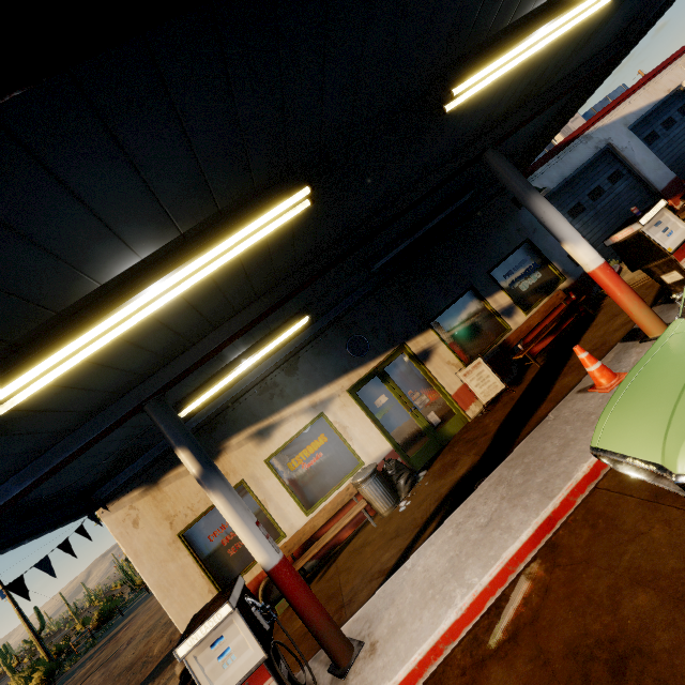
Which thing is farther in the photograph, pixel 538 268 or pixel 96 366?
pixel 538 268

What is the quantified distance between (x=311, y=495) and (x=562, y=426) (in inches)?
209

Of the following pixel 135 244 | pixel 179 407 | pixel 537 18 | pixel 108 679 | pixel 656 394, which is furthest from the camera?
pixel 108 679

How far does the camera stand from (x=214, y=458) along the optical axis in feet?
25.3

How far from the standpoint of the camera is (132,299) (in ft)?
8.38

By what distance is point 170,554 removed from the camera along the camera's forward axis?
7.24m

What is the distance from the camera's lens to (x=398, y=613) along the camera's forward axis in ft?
13.3

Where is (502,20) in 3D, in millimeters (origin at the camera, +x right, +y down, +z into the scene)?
(1471, -2957, 3148)

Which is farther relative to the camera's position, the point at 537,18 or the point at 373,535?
the point at 373,535

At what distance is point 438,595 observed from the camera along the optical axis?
386 cm

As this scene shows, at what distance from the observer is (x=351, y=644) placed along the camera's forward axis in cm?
408

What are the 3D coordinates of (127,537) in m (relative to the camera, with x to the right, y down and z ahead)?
(-4.53, 4.12, 7.23)

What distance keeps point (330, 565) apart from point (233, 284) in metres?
6.35

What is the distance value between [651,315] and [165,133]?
651cm

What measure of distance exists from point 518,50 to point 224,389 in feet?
23.5

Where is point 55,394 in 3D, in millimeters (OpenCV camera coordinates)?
(-2616, 472, 3117)

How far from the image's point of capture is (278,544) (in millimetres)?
7488

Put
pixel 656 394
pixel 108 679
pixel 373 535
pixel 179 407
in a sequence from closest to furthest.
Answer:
1. pixel 656 394
2. pixel 179 407
3. pixel 373 535
4. pixel 108 679

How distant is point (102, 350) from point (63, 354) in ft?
2.32

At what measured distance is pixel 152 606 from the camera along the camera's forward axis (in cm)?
2000

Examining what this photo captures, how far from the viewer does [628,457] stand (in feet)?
8.84

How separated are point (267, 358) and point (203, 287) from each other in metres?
4.68

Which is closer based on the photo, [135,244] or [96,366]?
[135,244]
